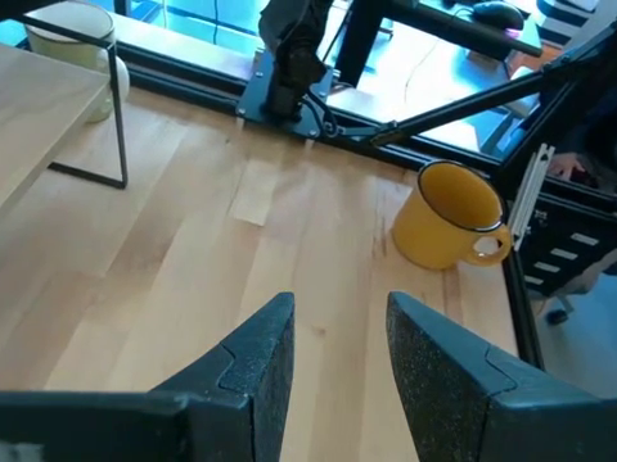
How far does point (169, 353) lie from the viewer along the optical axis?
1.283ft

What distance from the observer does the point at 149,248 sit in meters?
0.456

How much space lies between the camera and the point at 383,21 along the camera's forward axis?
1.047 m

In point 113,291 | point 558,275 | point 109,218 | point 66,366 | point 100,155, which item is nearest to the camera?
point 66,366

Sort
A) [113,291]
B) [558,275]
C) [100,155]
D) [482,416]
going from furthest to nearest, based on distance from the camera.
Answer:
[558,275] → [100,155] → [113,291] → [482,416]

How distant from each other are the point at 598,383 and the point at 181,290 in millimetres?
1753

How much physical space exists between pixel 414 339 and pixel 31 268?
0.440 meters

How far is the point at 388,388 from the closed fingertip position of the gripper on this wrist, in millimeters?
356

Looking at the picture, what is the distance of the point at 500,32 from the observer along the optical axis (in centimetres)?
96.3

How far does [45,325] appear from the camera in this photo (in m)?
0.378

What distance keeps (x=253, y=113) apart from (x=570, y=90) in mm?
420

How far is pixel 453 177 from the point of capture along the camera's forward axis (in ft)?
1.755

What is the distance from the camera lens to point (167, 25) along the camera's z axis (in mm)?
2200

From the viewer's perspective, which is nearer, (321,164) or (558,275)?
(321,164)

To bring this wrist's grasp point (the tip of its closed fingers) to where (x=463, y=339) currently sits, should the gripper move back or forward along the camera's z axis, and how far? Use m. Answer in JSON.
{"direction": "back", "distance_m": 0.032}

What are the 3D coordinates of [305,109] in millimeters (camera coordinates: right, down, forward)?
(-6, -188, 646)

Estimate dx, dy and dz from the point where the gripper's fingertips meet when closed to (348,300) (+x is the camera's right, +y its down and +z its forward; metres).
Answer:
(0.038, 0.061, 0.371)

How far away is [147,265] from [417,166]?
0.428 metres

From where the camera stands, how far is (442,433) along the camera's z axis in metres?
0.074

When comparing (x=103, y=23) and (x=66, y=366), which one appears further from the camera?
(x=103, y=23)

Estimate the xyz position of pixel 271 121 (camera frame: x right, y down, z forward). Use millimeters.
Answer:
(-54, -162, 613)

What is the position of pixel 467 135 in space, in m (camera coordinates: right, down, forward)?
(0.283, -0.171, 0.749)

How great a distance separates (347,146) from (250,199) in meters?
0.197

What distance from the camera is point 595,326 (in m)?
1.759

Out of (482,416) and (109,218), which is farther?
(109,218)

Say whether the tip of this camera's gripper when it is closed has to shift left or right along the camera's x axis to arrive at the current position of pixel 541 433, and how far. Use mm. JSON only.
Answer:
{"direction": "right", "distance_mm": 19}

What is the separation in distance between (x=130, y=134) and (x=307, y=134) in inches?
9.77
